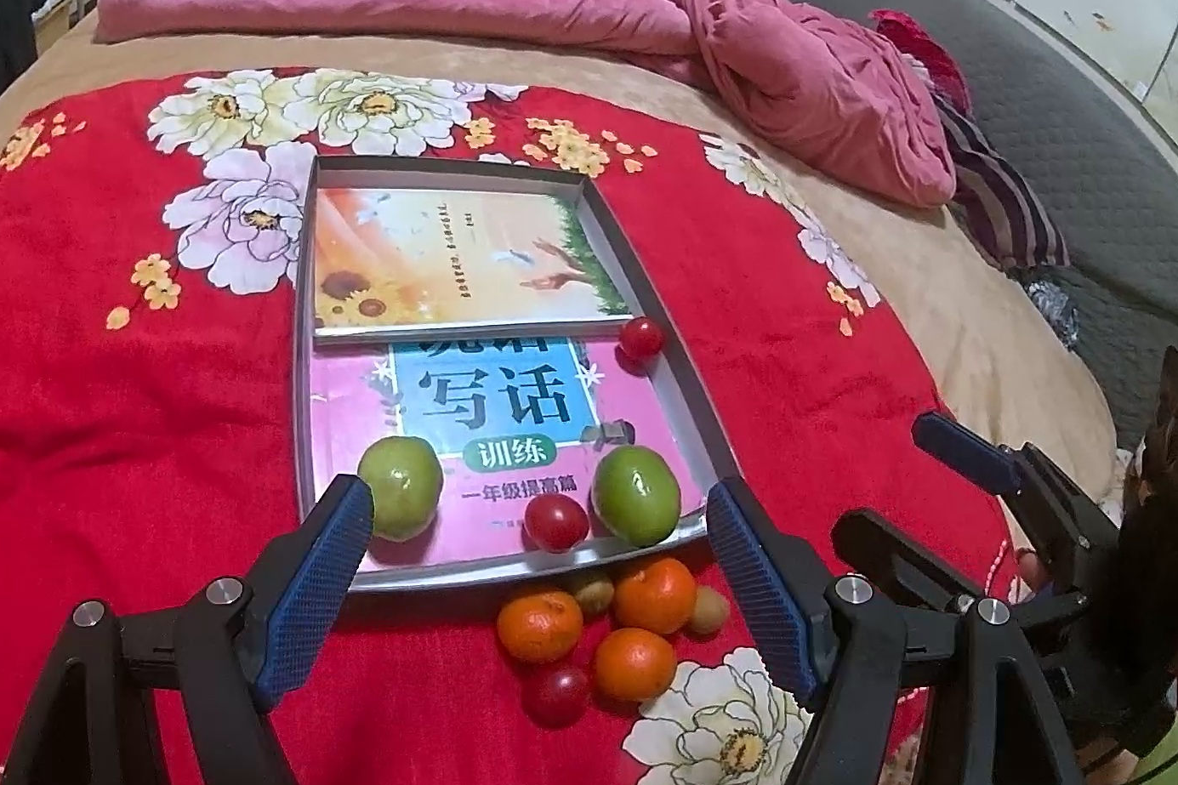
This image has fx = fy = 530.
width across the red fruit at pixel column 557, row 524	3 centimetres
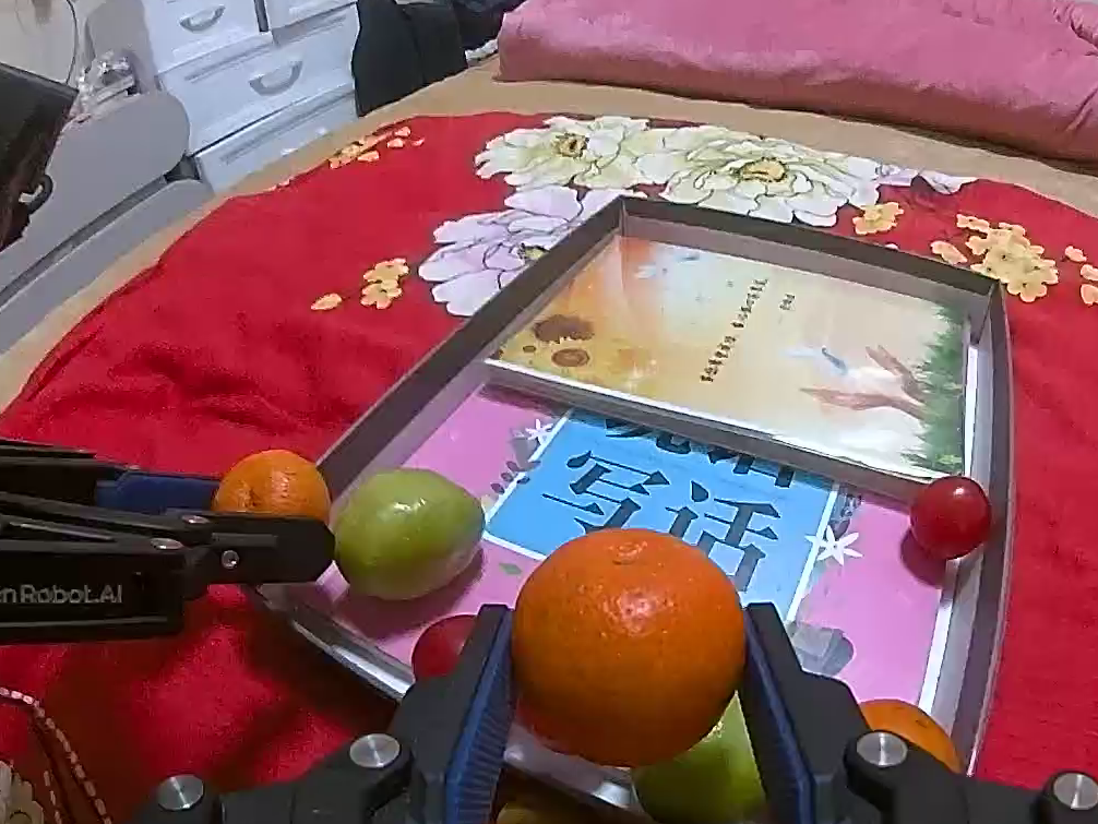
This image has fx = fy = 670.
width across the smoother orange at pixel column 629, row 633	4 centimetres
